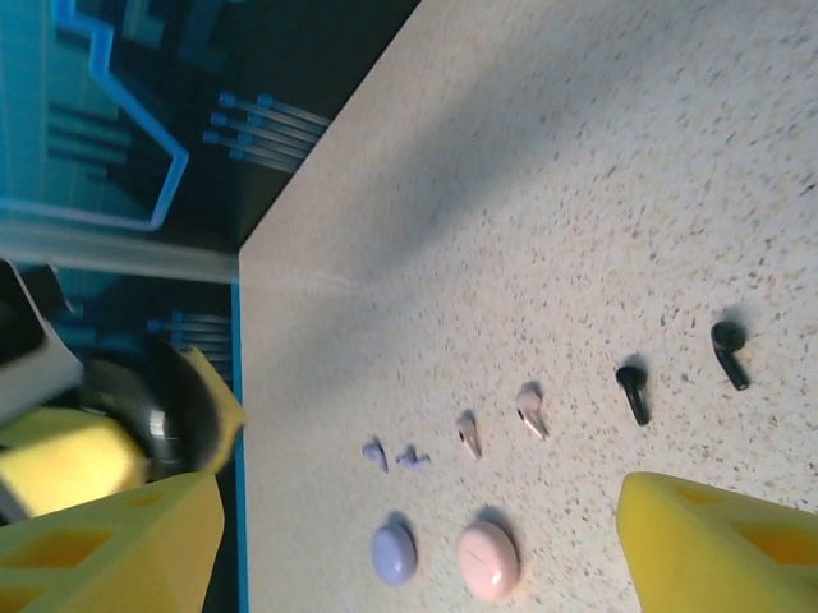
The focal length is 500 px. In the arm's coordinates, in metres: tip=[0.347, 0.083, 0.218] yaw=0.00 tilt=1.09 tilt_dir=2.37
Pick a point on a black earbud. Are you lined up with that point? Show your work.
Black earbud: at (729, 337)
Where the gripper would land, going straight down: (810, 447)
Gap right in the picture ~ -0.022 m
Gap up in the picture ~ 0.050 m
Picture right, in the arm's axes = (cos(yaw), sin(yaw)) = (cos(0.00), sin(0.00)) = (1.000, 0.000)
Picture up, in the arm's axes = (-sin(yaw), cos(yaw)) = (0.000, 1.000)
Move = gap right * picture right + gap up * picture up = -0.022 * (1.000, 0.000) + 0.050 * (0.000, 1.000) = (-0.022, 0.050) m
Target = tip + move = (0.347, 0.083) + (-0.022, 0.050) = (0.325, 0.133) m
Length of the move = sqrt((-0.022)**2 + 0.050**2) = 0.055 m
Lined up (within 0.02 m)? 0.055 >= 0.02, so no
